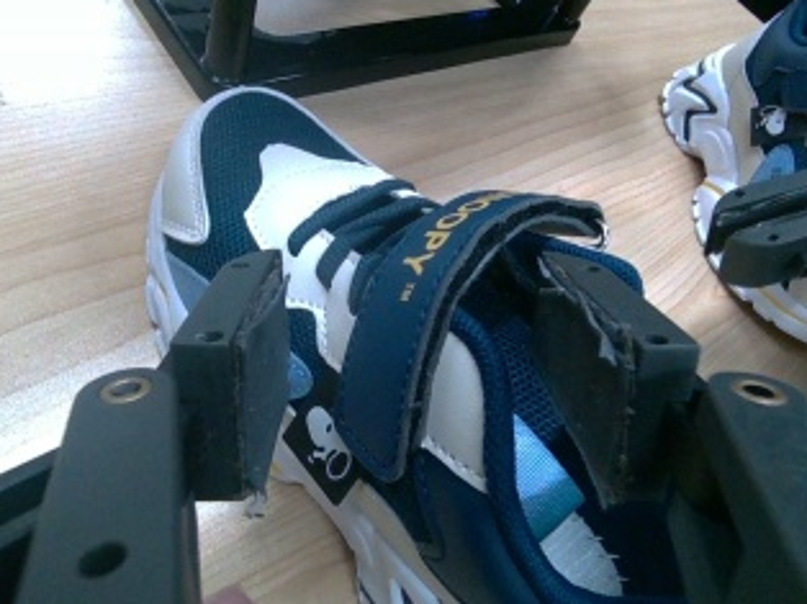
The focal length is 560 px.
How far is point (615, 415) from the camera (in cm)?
7.9
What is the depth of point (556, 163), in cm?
29.9
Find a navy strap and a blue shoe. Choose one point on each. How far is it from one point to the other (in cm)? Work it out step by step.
Navy strap: pixel (440, 255), depth ≈ 11.2 cm
Blue shoe: pixel (762, 104), depth ≈ 29.2 cm
Difference in the image plane ≈ 21.5 cm
Depth difference = 29.2 - 11.2 = 18.0 cm
Distance = √(difference in the image plane² + depth difference²) = √(21.5² + 18.0²) = 28.0 cm
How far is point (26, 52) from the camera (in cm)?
22.0
